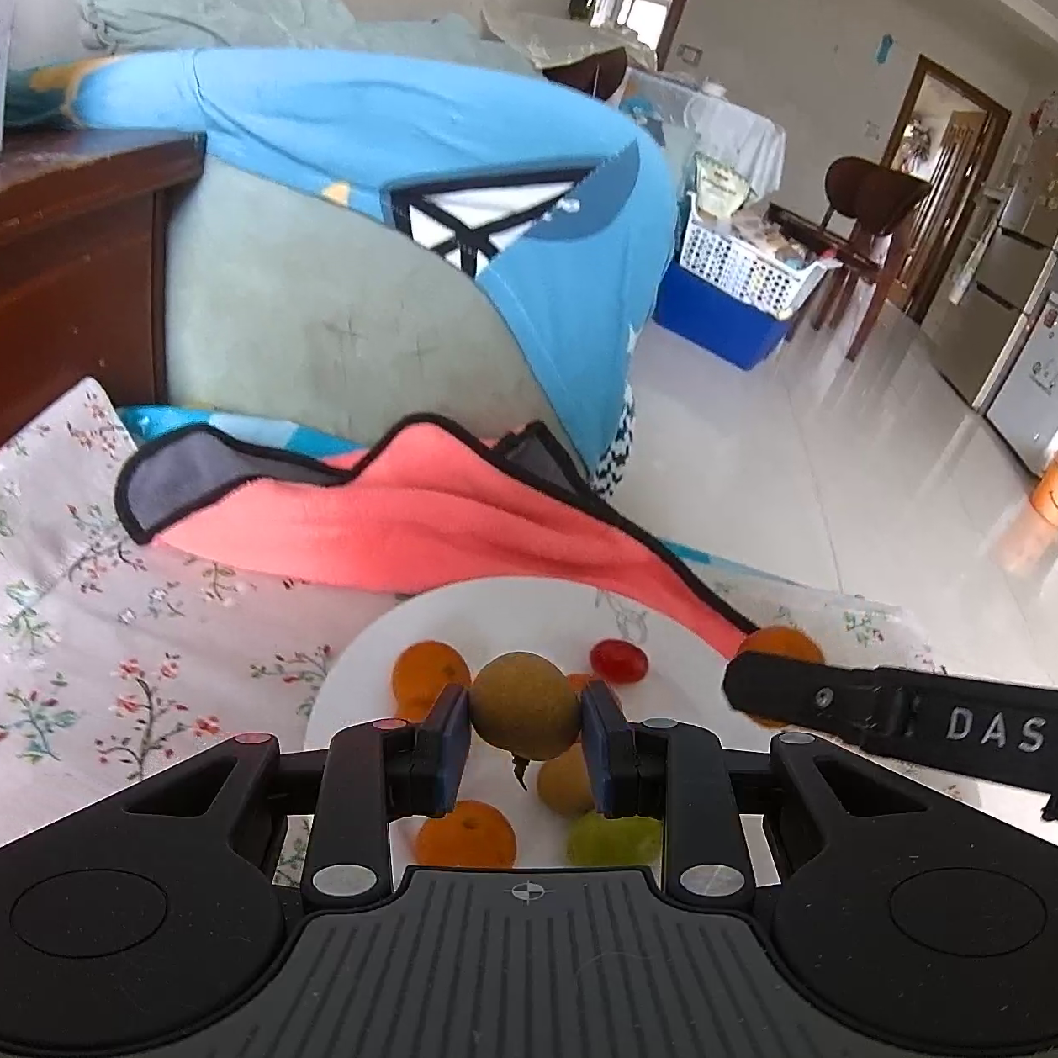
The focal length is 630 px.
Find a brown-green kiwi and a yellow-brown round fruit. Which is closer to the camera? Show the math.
Brown-green kiwi: at (521, 702), depth: about 13.8 cm
Yellow-brown round fruit: at (563, 779), depth: about 22.3 cm
Compare the depths: 13.8 < 22.3
Answer: brown-green kiwi
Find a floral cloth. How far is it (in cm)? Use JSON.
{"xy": [40, 661], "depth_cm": 21.1}
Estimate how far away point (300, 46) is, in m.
0.598
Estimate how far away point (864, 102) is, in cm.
317.9
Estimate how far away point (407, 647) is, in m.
0.244
